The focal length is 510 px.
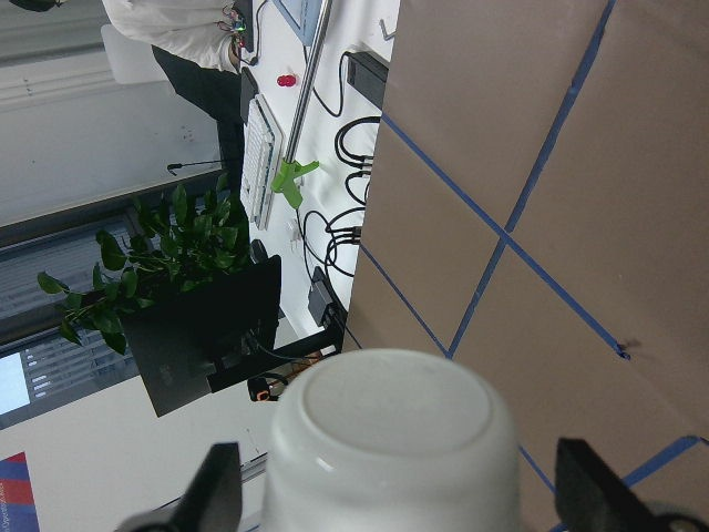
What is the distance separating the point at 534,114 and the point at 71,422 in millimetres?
2588

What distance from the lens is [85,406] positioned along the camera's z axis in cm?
242.9

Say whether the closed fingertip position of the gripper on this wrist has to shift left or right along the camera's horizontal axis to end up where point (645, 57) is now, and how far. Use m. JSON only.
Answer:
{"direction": "right", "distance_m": 0.186}

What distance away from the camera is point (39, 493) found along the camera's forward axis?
217.3 centimetres

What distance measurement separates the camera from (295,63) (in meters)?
0.973

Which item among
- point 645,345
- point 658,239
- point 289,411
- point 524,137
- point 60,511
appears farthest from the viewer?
point 60,511

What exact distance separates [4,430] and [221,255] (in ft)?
4.213

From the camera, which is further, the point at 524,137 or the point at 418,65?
the point at 418,65

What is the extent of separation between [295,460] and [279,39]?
1009 millimetres

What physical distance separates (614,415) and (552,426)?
0.322ft

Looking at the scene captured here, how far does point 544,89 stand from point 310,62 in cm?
46.4

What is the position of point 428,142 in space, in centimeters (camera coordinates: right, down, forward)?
(7.8, -13.9, 59.2)

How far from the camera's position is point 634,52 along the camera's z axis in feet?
1.178

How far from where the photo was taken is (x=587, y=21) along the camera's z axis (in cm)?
38.1

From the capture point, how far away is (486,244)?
56.5 cm

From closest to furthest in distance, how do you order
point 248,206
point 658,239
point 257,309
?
point 658,239, point 257,309, point 248,206

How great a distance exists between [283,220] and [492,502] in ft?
4.099

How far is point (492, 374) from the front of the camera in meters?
0.641

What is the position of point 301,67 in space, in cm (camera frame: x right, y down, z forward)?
(-10.9, -36.5, 95.3)

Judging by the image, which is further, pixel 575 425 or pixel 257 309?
pixel 257 309

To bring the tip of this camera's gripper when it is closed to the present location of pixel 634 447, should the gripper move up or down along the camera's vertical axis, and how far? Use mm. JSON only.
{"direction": "down", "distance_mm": 114}

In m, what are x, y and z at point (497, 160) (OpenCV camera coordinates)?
(0.136, -0.102, 0.508)

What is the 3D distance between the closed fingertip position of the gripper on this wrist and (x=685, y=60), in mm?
328

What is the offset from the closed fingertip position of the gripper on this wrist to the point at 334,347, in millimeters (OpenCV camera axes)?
(-75, 145, 1085)

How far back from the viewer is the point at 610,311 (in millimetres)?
452

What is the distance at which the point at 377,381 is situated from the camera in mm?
136
